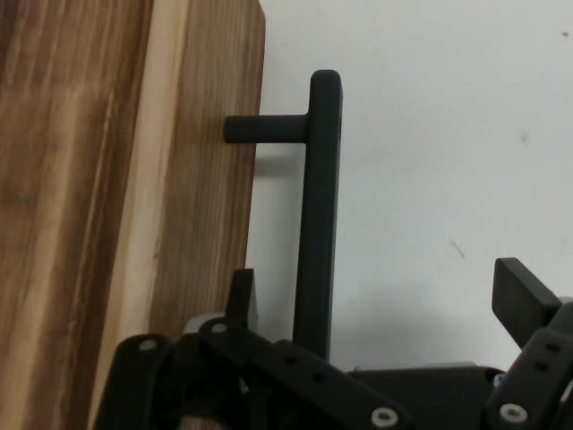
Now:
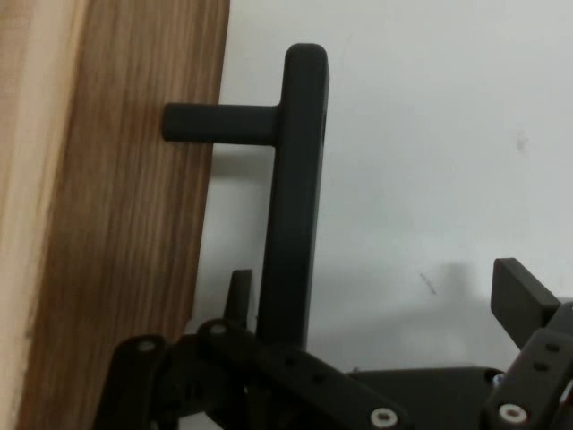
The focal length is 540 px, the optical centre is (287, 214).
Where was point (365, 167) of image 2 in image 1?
[402, 163]
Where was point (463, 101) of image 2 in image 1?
[476, 110]
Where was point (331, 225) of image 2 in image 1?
[378, 208]
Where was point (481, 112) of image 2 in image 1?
[490, 118]
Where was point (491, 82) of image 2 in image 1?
[498, 95]
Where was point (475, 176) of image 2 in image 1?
[489, 166]
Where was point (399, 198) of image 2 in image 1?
[430, 185]
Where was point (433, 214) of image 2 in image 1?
[458, 196]
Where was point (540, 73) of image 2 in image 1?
[535, 87]
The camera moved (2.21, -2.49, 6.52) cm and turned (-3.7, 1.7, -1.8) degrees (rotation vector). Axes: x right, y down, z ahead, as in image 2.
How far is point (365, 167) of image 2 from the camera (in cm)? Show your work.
Match in image 1: (402, 163)
Lens distortion: small
Corrected for the turn = (402, 163) rotated by (3.7, -1.7, 1.8) degrees = (388, 131)
Disparity in y = 131 - 167 = -36 px
Pixels from centre = 131 - 214 = -83 px
Depth = (focal length · move down - pixels from centre · move ahead) / disparity = (540 · (-2.49) - (-83) · 6.52) / (-36) = (-1344.6 - (-541.16)) / (-36) = -803.44 / (-36) = 22.3 cm
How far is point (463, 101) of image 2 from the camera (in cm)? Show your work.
Match in image 1: (476, 110)
Lens distortion: small
Corrected for the turn = (476, 110) rotated by (3.7, -1.7, 1.8) degrees = (464, 80)
Disparity in y = 80 - 101 = -21 px
Pixels from centre = 80 - 214 = -134 px
Depth = (focal length · move down - pixels from centre · move ahead) / disparity = (540 · (-2.49) - (-134) · 6.52) / (-21) = (-1344.6 - (-873.68)) / (-21) = -470.92 / (-21) = 22.4 cm
